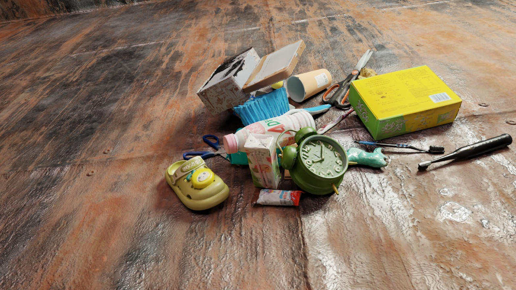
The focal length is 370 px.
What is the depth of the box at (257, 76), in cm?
94.4
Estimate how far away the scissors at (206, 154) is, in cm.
91.1
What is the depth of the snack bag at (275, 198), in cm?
72.9
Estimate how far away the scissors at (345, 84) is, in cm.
105.7
